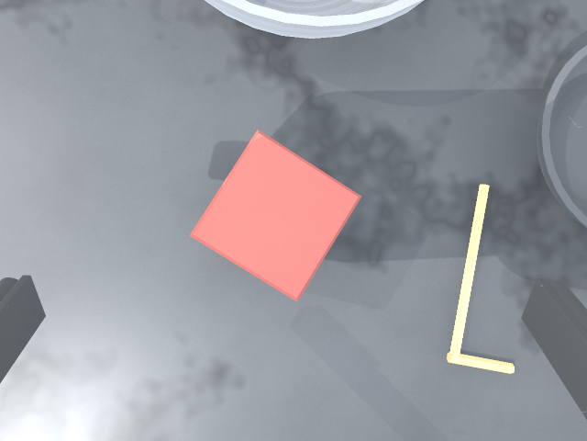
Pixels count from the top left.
- What's the vertical misalignment between the gripper heading and pixel <551, 378>, seen in the wrist cam?
- Down by 0.086 metres
- In the wrist camera image, does the gripper need to move up or down to point straight at pixel <122, 115>?
- Up
- Would a 0.02 metres advance of the TCP along its approach vector fall short of the cube?
- Yes
- Left or right: which way must the jaws travel to line up with pixel <553, 257>?
- Right
- How much left-right adjustment before the fingers are lined up with the hex key?
- Right by 0.072 metres
